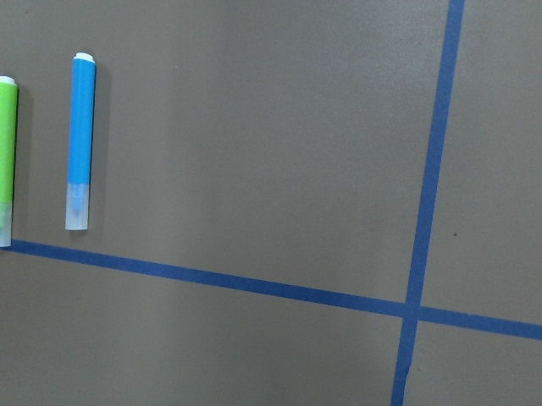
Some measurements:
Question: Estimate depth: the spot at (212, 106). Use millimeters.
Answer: 290 millimeters

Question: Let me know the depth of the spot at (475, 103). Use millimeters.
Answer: 264 millimeters

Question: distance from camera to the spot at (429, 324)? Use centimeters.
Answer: 26.8 centimeters

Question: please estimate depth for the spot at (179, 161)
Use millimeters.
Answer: 294 millimeters

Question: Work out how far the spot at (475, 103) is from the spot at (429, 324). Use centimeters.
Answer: 15.4 centimeters

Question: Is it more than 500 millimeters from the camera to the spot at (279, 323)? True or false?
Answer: false

